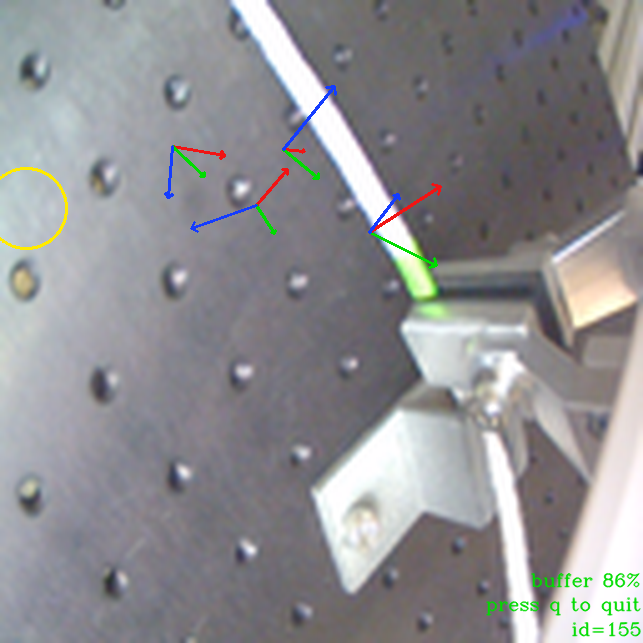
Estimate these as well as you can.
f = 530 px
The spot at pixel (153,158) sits 11.8cm from the camera.
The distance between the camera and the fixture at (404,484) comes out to 16.3cm.
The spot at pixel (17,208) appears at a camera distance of 10.0cm.
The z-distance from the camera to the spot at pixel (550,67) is 23.6cm.
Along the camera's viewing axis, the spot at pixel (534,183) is 22.0cm out.
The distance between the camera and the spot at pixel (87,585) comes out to 10.7cm.
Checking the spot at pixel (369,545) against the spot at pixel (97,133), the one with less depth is the spot at pixel (97,133).
